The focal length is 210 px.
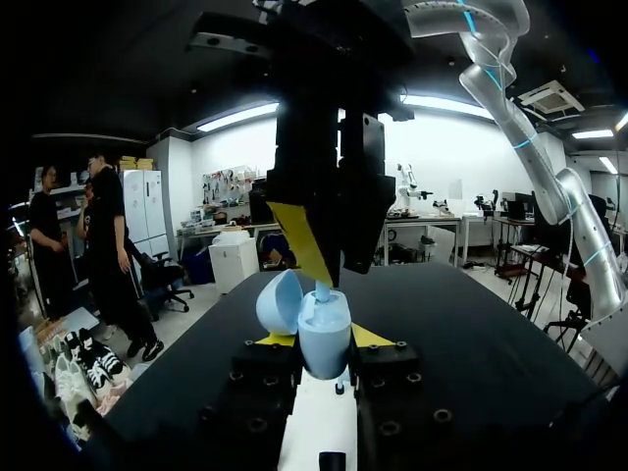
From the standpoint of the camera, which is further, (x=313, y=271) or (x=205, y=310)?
(x=205, y=310)

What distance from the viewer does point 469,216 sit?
230.3cm

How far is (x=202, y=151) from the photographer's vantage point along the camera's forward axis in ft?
10.096

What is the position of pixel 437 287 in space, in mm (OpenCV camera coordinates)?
(273, 103, 463)

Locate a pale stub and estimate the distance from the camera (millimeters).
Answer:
(323, 290), 95 millimeters

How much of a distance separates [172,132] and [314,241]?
4141 mm

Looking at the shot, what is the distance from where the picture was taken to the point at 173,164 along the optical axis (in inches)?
103.46

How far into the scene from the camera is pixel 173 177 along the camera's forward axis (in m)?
2.667

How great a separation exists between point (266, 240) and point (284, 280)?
2.788m

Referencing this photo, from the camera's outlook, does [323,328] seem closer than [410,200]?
Yes

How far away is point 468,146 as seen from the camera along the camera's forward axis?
8.549ft

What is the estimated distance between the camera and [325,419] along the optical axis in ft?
0.541

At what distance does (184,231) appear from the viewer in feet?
9.006

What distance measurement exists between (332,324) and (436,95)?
11.477 ft

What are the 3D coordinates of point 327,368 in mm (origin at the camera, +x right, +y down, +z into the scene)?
(-1, 60, 90)

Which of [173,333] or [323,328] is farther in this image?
[173,333]

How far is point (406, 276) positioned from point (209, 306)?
2.168 m

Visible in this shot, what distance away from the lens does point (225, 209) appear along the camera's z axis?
3.175 metres
